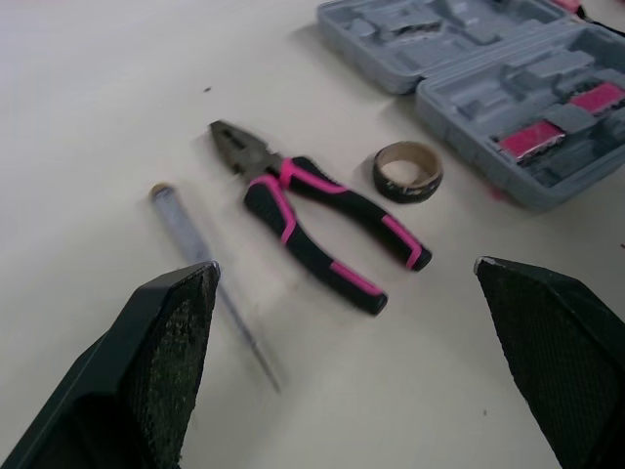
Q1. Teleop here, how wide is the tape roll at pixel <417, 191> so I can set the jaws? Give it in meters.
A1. 0.039 meters

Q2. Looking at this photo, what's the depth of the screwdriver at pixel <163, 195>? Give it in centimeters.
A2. 21.1 centimeters

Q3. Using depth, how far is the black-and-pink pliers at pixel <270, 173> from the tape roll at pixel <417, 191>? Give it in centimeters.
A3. 8.4 centimeters

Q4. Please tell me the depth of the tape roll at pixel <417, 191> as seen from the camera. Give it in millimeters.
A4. 215 millimeters

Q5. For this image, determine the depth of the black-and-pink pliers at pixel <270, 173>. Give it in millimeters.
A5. 218 millimeters

